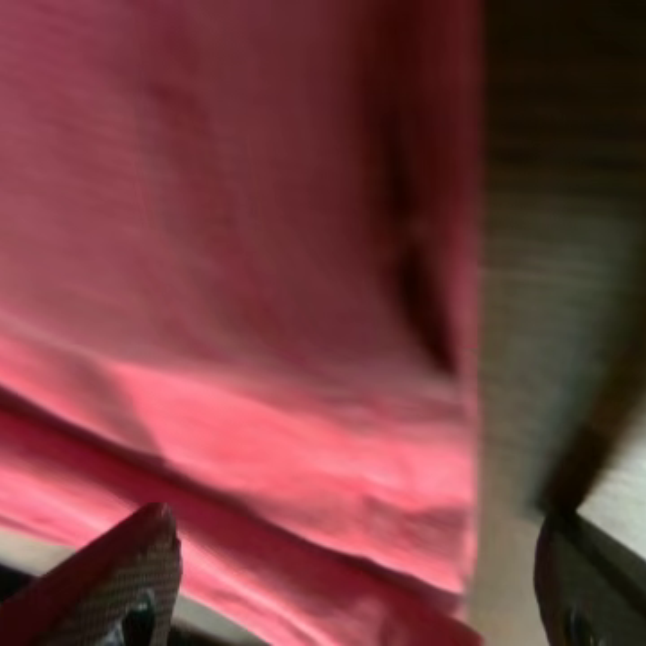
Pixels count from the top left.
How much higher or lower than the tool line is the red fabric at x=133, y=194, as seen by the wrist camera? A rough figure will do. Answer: up 6 cm
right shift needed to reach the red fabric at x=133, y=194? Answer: no
